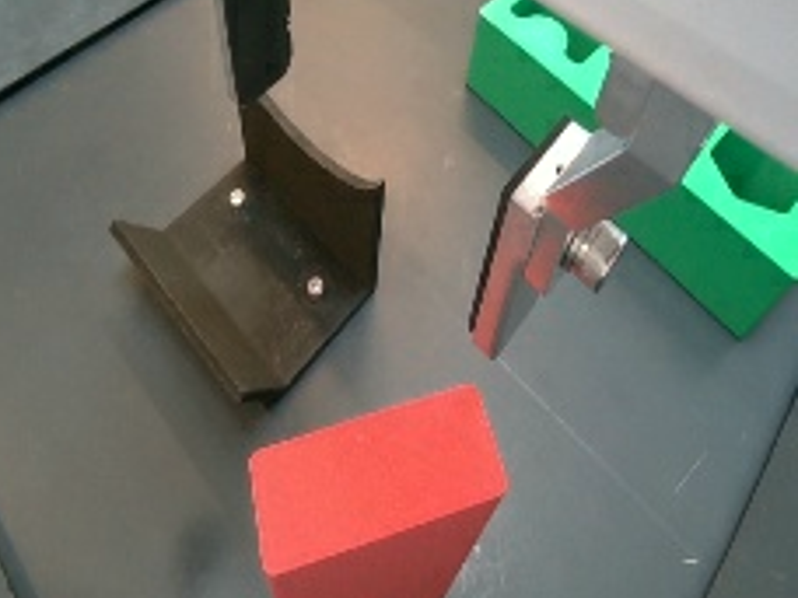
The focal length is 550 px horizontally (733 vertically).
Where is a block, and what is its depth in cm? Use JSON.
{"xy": [376, 519], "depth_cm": 13.4}
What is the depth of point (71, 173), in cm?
38.7
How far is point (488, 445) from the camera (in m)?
0.14
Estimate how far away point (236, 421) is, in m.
0.31
